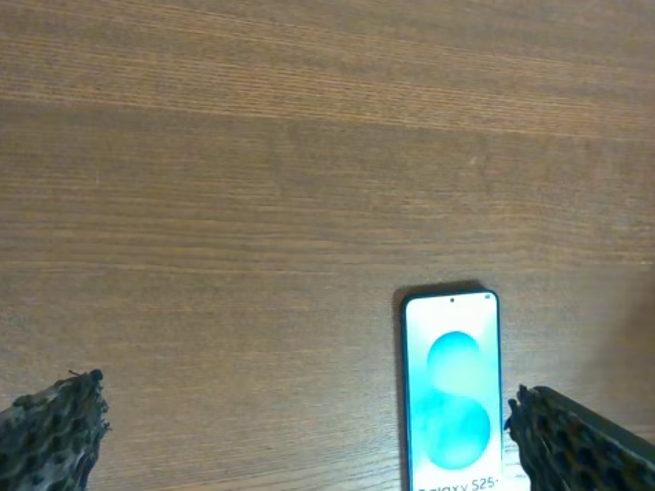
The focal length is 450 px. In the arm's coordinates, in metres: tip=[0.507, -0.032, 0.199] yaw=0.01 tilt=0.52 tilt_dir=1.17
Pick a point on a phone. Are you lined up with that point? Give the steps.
Phone: at (449, 321)
Spot straight below the gripper: (246, 303)
Gap right in the picture ≈ 0.144 m
Gap up in the picture ≈ -0.014 m
Picture right, in the arm's axes = (cos(yaw), sin(yaw)) = (cos(0.01), sin(0.01)) = (1.000, 0.010)
Picture up, in the arm's axes = (-sin(yaw), cos(yaw)) = (-0.010, 1.000)
Move = gap right × picture right + gap up × picture up = 0.144 × (1.000, 0.010) + (-0.014) × (-0.010, 1.000) = (0.144, -0.013) m
New position = tip + move = (0.507, -0.032) + (0.144, -0.013) = (0.651, -0.045) m
Length of the move = √(0.144² + (-0.013)²) = 0.145 m
Lined up (within 0.02 m)? 0.145 ≥ 0.02, so no
